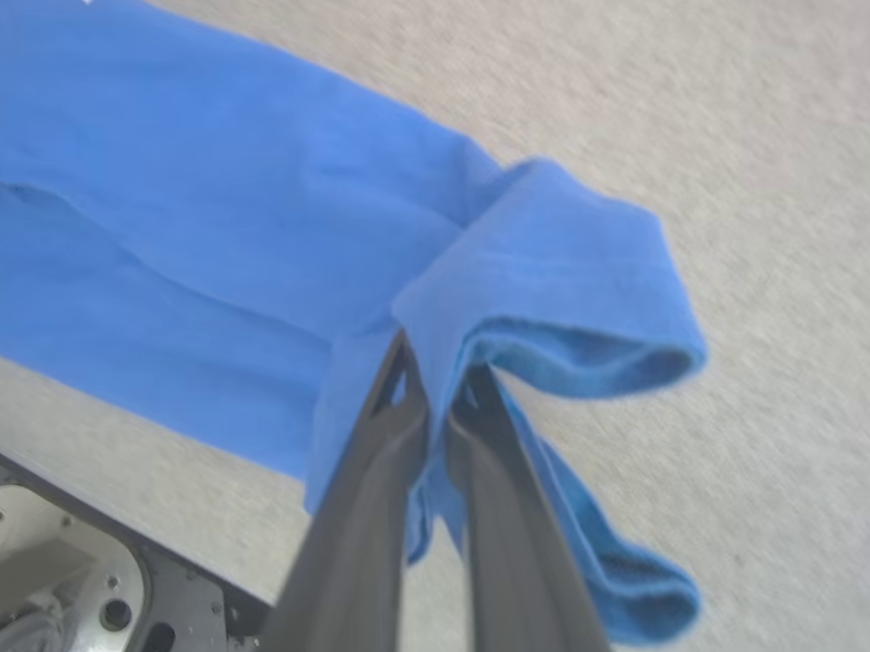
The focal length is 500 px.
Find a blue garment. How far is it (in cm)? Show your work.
Position in the image: (213, 217)
Edge pixels: (121, 406), (286, 55)
Size in pixels = sqrt((286 - 121)**2 + (406 - 55)**2) = 388 px
Physical size ~ 15.1 cm
Depth = focal length * physical size / size in pixels = 500 * 15.1 / 388 = 19.5 cm
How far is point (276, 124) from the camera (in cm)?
18.2
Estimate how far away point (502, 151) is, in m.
0.185
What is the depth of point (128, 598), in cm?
42.1
